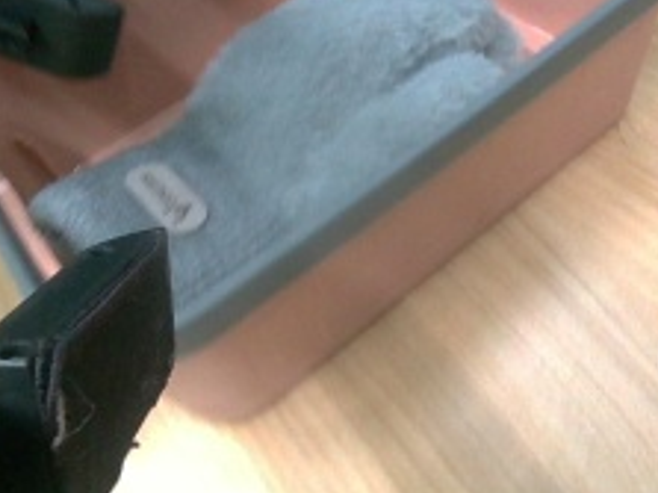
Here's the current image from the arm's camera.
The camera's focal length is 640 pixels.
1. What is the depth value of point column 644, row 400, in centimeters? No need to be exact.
Around 22 centimeters.
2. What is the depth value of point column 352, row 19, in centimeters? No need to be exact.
Around 26 centimeters.
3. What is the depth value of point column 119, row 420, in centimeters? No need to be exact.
Around 8 centimeters.
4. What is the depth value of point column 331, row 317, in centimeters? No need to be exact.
Around 23 centimeters.
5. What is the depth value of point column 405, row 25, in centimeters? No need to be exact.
Around 26 centimeters.
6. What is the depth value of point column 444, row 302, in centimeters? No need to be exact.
Around 26 centimeters.
